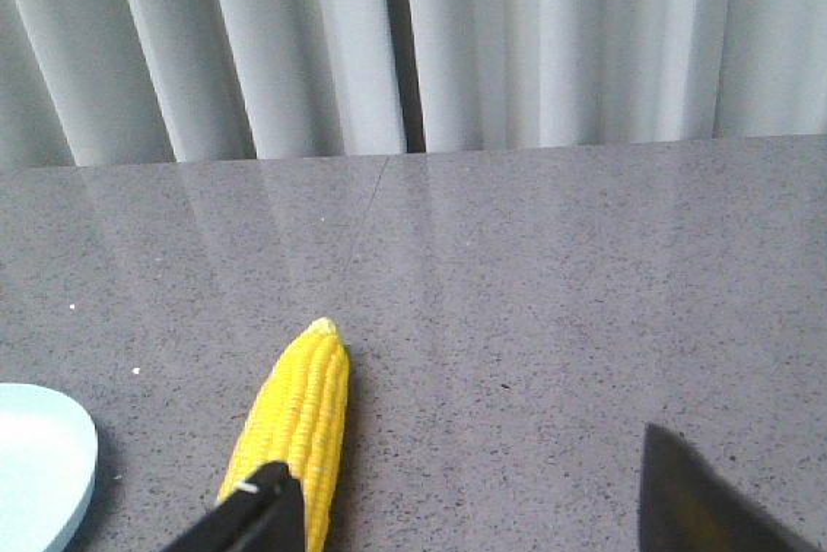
Relative to the gripper, the plate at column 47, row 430 is on the left.
The forward distance from the fingertips along the tool axis to the plate is 25.2 cm.
The left/right gap between the gripper fingers and the corn measures 8.3 cm left.
Moving straight along its axis, the tool tip reaches the level of the corn after 19.7 cm.
